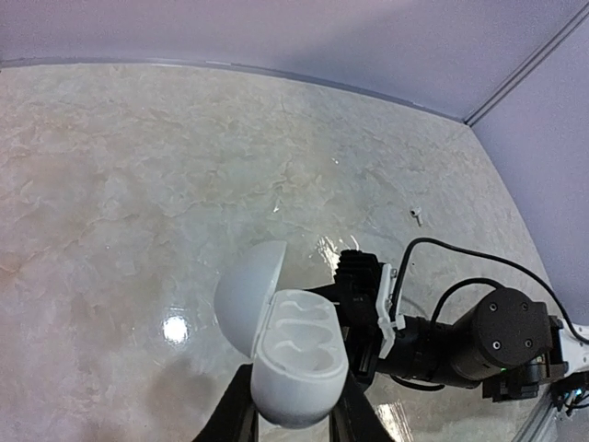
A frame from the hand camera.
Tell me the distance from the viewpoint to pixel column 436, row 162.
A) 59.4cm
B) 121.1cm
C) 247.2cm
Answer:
A) 59.4cm
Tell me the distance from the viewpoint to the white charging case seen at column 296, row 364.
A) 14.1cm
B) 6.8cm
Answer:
B) 6.8cm
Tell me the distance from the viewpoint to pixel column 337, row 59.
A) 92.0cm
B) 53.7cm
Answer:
B) 53.7cm
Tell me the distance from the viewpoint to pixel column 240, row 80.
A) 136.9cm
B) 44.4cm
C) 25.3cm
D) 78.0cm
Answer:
B) 44.4cm
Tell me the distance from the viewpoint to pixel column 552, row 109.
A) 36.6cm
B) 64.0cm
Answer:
B) 64.0cm
